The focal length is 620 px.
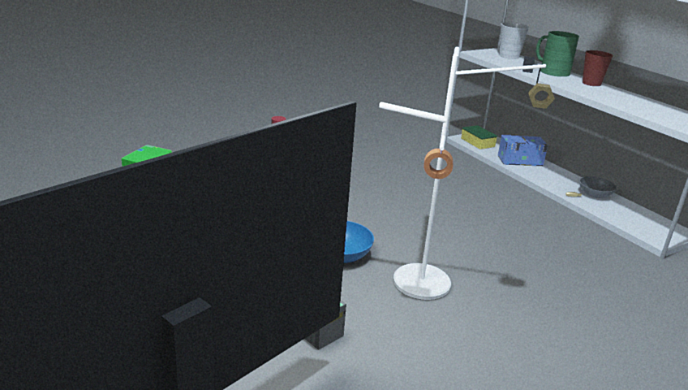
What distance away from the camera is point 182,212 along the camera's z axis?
71.2cm

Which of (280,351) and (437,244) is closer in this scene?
(280,351)

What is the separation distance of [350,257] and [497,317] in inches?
12.90

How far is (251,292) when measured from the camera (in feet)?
2.81

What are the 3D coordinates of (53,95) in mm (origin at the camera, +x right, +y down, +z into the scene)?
(-1048, -359, 2245)

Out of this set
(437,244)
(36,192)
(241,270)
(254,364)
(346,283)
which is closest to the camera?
(36,192)

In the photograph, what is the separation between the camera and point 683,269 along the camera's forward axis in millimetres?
1465

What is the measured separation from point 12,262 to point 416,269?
915 mm

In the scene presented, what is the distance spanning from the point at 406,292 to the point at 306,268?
1.355ft

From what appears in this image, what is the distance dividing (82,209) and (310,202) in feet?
1.12

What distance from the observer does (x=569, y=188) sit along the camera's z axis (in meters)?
1.79

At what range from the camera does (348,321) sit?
1.20 m

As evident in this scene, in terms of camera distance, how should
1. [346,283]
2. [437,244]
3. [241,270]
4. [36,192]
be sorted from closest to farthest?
[36,192], [241,270], [346,283], [437,244]

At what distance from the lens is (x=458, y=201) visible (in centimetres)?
170.6

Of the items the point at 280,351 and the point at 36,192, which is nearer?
the point at 36,192

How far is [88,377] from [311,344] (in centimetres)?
50.0

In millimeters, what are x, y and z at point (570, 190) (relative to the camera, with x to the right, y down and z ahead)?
(649, -13, 1778)

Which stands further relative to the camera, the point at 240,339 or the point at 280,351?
the point at 280,351

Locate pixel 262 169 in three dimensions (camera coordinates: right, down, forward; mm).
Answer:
(-103, -32, 786)

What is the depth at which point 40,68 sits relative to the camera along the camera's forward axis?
2521 millimetres

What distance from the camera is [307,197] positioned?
874mm

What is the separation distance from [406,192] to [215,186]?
3.427 ft

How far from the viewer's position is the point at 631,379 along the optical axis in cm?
111.3
